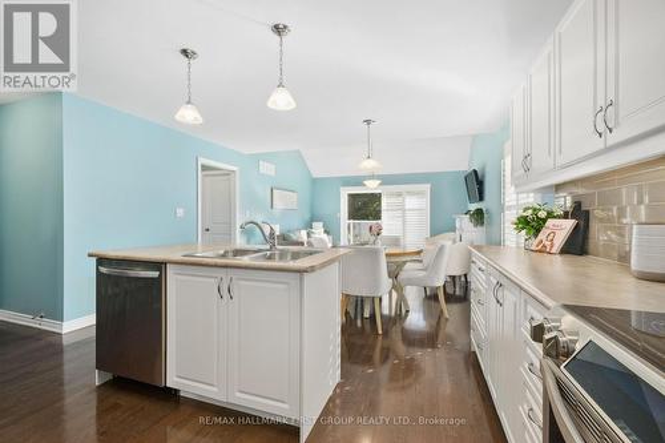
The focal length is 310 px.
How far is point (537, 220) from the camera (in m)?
2.381
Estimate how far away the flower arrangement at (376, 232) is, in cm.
419.1
